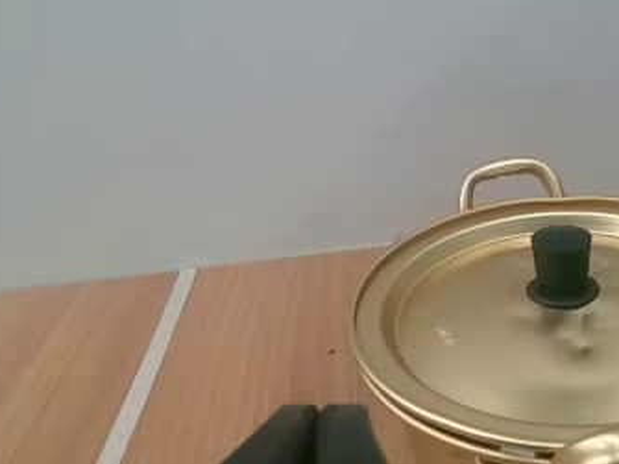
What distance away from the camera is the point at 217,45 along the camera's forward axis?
1.441ft

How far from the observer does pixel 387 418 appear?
0.342m

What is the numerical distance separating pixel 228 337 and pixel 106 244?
0.135 metres

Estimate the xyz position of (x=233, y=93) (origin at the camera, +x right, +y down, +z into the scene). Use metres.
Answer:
(-0.045, -0.085, 0.454)

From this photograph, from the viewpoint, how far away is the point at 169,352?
428 mm

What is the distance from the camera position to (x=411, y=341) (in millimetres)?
275

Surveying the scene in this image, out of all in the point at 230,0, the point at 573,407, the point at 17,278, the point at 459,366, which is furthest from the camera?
the point at 17,278

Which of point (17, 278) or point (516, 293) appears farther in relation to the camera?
point (17, 278)

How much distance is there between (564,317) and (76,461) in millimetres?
242

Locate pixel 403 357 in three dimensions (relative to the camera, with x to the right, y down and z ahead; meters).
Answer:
(0.036, 0.048, 0.269)

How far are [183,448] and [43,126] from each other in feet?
0.771

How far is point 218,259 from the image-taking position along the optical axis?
51.6 centimetres

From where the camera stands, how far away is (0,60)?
1.493 ft

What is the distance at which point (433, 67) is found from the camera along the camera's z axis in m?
0.434

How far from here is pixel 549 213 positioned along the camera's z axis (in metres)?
0.337

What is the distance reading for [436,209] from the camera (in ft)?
1.588

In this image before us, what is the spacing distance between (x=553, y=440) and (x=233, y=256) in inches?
13.13

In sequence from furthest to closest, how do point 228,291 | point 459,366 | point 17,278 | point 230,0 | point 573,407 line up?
point 17,278 → point 228,291 → point 230,0 → point 459,366 → point 573,407

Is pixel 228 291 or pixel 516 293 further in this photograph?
pixel 228 291

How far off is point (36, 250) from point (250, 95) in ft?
0.633

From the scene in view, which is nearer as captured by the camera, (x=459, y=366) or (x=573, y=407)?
(x=573, y=407)

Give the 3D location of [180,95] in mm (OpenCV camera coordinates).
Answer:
(-78, -84, 457)

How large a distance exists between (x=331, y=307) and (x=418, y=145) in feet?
0.390
